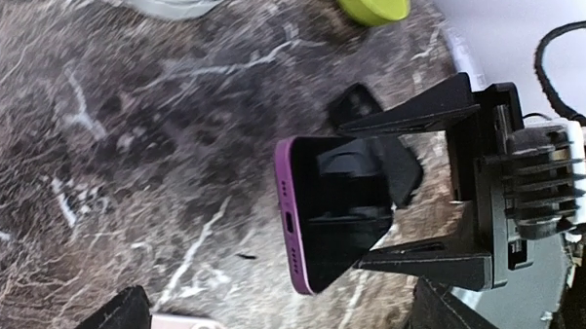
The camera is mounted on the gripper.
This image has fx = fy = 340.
**Could you check if the marble seen at (124, 127) is to the left or right of the phone seen at (332, 187) in this image?**
Left

**To drag the marble seen at (124, 127) across to the phone seen at (332, 187), does it go up or down in the image?**
Down

**Depth from the camera, the phone seen at (332, 187) as reference: is the marble seen at (124, 127) farther or closer?**
Farther

